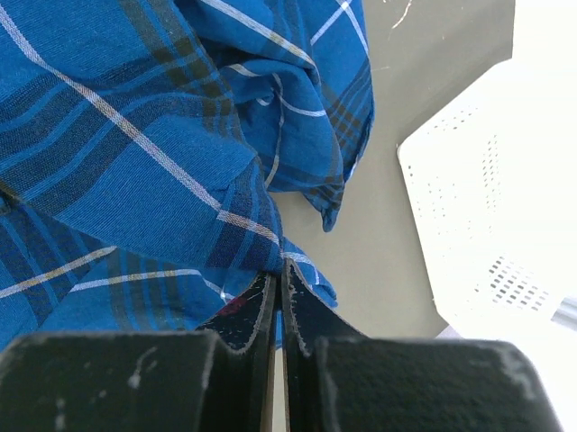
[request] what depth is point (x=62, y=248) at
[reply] Approximately 175 mm.
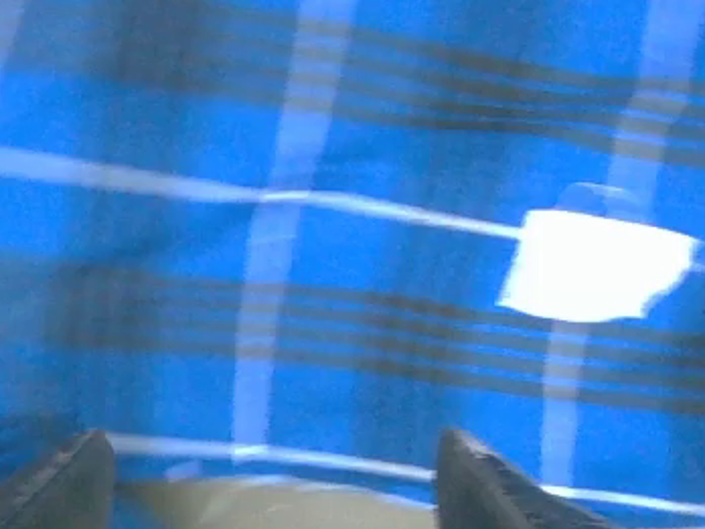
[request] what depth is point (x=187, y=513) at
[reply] Approximately 325 mm.
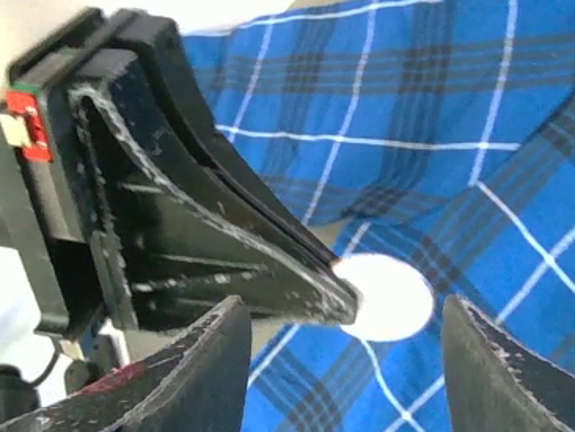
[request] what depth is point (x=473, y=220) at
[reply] Approximately 355 mm.
